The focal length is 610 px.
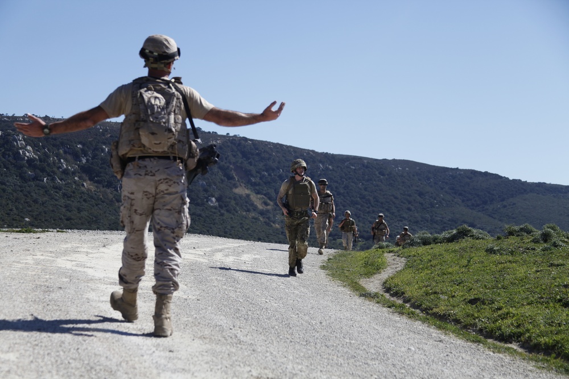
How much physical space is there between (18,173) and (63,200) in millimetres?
8313

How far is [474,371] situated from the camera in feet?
18.4

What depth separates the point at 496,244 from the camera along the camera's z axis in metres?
15.1

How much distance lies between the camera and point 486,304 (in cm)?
909

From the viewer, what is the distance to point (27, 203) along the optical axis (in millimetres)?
57781

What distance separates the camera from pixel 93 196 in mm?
74688

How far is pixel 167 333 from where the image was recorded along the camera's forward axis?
4898mm

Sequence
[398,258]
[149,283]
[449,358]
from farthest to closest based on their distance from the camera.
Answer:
[398,258], [149,283], [449,358]

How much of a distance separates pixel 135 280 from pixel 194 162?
1.14m

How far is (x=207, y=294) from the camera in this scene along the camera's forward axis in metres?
8.01

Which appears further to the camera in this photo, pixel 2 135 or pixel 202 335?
pixel 2 135

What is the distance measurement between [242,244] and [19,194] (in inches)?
1827

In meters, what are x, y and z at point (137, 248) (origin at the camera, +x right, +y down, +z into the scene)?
(-1.25, 0.50, 5.21)

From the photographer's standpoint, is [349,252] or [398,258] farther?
[349,252]

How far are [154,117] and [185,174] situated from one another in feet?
2.01

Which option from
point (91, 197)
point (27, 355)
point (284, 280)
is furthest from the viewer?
point (91, 197)

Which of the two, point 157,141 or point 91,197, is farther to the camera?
point 91,197

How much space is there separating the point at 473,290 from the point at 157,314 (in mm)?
6676

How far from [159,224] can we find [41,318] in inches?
48.1

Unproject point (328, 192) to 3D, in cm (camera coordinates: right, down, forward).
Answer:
(151, 12, 2131)

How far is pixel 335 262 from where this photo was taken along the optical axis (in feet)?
57.2

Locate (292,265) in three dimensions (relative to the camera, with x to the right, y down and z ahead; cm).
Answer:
(18, 163, 1309)

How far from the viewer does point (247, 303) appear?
7715 mm
